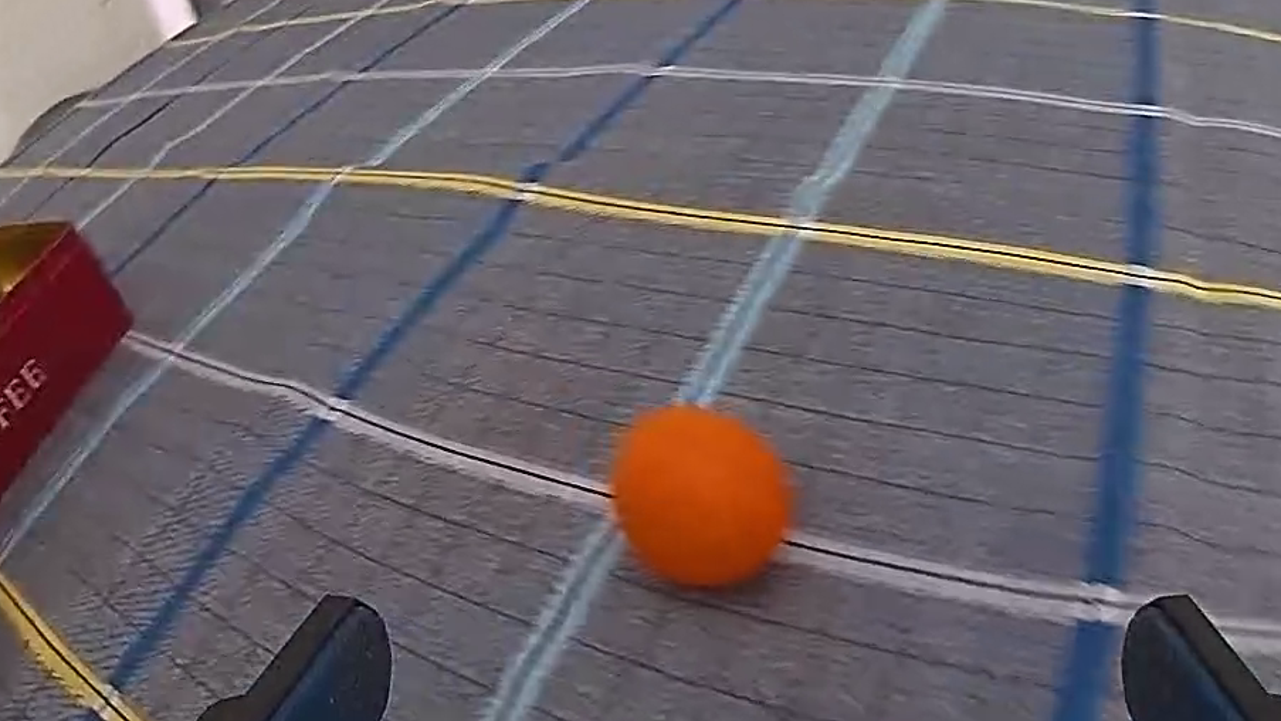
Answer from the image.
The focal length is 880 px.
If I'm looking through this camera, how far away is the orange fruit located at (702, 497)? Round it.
Depth: 0.16 m.
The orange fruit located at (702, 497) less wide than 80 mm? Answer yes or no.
Yes
